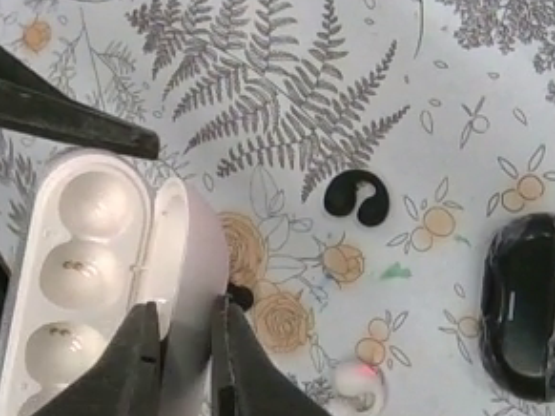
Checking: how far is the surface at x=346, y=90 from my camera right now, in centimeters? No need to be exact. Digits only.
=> 33
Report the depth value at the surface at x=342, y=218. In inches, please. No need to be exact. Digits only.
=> 13
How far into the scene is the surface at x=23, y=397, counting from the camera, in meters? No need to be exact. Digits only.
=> 0.15
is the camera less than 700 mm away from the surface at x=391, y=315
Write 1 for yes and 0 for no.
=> 1
